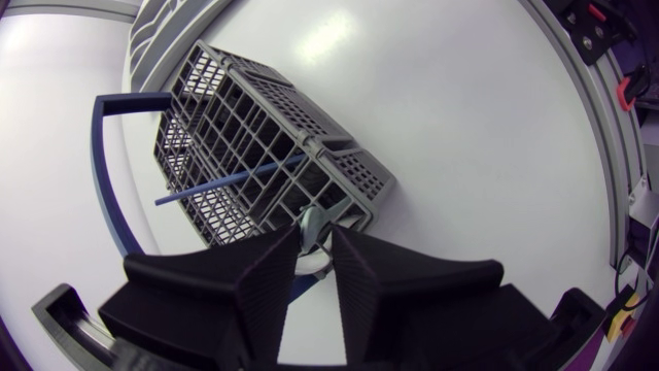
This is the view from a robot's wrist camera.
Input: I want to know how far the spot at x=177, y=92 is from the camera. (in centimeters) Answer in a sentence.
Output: From where the picture was taken, the spot at x=177, y=92 is about 19.8 centimeters away.
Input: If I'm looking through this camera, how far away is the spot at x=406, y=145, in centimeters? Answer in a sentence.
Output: From the viewpoint of this photo, the spot at x=406, y=145 is 22.6 centimeters away.
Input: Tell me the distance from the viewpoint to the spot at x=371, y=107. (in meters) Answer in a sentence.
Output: The z-distance from the camera to the spot at x=371, y=107 is 0.237 meters.
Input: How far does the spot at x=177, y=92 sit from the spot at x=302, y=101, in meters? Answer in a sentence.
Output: The estimated distance from the spot at x=177, y=92 to the spot at x=302, y=101 is 0.130 meters.
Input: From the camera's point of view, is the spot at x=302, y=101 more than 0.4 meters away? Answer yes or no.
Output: no
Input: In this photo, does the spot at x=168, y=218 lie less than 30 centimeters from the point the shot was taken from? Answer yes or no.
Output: no
